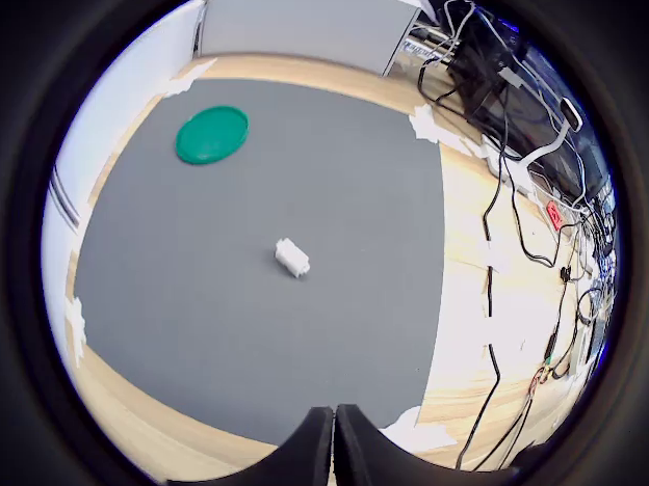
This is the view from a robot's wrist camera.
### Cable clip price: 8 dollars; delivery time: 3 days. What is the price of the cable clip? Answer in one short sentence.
The cable clip costs 8 dollars.

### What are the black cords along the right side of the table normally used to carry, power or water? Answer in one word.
Power

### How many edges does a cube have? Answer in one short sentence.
A cube has 12 edges.

### Please estimate how far the point at (227, 293) lies from the white terminal at (293, 259).
59 mm.

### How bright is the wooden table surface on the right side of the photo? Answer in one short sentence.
It is very bright, with parts of the wood washed out to white.

### At what distance from the camera does the green lid at (211, 135) appear?
264 mm.

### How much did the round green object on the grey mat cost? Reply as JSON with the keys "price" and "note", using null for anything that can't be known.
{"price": null, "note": "The photo doesn't show what it cost, so I can't tell."}

